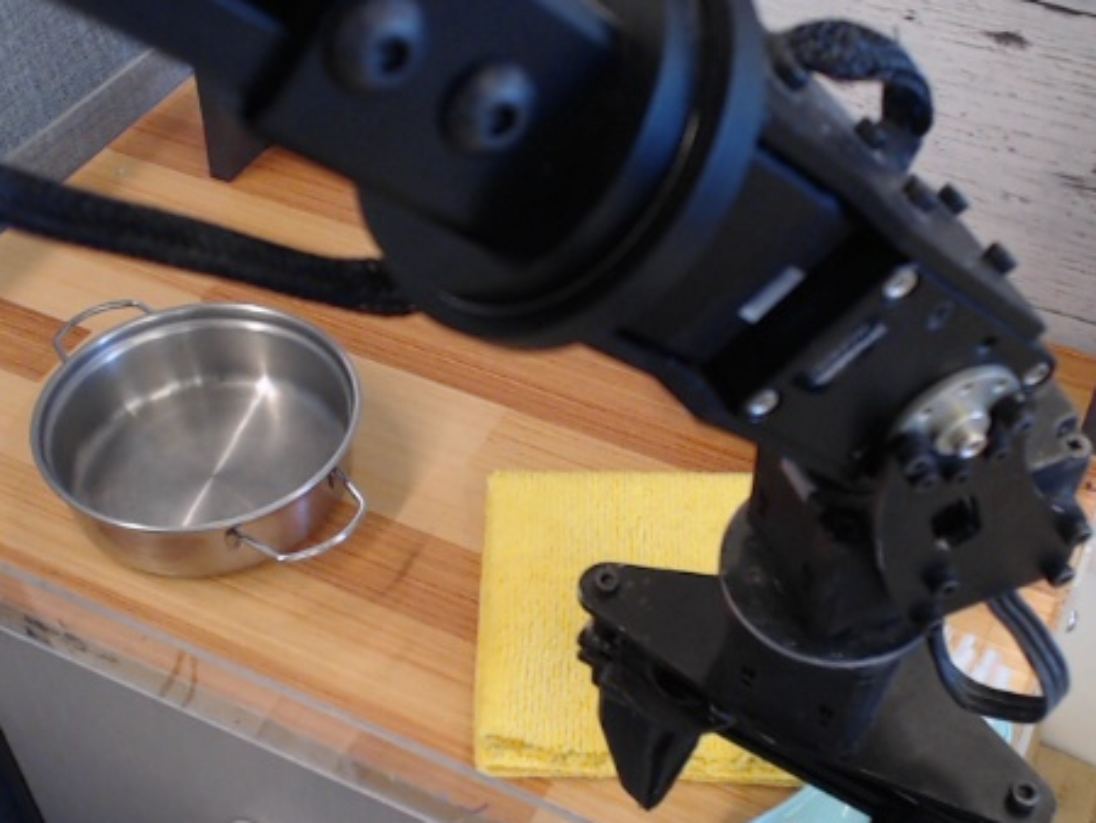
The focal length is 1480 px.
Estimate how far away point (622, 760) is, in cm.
33.2
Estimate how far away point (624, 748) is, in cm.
32.6
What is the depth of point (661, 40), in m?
0.14
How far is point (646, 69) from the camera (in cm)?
13.6
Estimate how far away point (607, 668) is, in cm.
32.5
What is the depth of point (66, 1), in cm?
11.3
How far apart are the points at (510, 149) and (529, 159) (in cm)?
0.3
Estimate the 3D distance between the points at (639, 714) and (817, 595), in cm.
8.0
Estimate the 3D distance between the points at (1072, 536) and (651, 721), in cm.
10.6
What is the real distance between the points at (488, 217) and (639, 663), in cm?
18.6
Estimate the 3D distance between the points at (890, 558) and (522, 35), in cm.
11.3
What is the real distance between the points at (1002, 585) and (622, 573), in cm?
9.3
